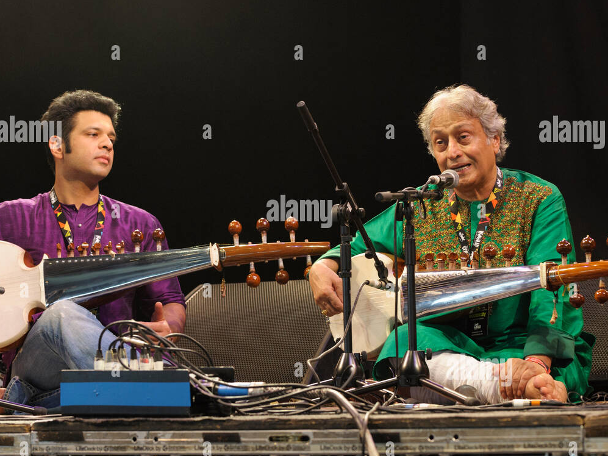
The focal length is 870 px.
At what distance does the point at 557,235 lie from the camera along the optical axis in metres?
3.05

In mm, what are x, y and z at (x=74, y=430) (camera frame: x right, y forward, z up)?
(-539, 2024, -475)

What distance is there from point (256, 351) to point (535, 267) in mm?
1720

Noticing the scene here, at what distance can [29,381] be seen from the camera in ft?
9.44

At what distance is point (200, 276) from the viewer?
4.69 meters

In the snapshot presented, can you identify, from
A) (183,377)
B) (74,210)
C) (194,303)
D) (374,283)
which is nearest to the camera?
(183,377)

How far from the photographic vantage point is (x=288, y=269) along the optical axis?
4762 millimetres

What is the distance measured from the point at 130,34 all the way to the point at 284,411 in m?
2.97

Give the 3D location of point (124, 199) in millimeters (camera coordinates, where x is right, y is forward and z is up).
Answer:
(-950, 4576, 150)

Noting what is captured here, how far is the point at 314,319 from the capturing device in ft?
13.7

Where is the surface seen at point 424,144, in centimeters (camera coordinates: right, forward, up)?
(63, 456, 44)

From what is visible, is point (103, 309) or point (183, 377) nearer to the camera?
point (183, 377)

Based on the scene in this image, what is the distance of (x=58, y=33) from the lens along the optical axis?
461 cm

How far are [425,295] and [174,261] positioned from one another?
0.92 metres

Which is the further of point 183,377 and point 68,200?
point 68,200

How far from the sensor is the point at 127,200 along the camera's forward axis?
458 centimetres

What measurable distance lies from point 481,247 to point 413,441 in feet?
4.45

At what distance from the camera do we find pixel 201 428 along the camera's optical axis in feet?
6.48

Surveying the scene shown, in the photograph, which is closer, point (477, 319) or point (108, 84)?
point (477, 319)

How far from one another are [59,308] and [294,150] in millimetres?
2030

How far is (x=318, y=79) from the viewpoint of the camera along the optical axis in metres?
4.57

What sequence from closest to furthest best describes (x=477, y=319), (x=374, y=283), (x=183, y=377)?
(x=183, y=377) → (x=374, y=283) → (x=477, y=319)

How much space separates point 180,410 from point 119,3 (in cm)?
315
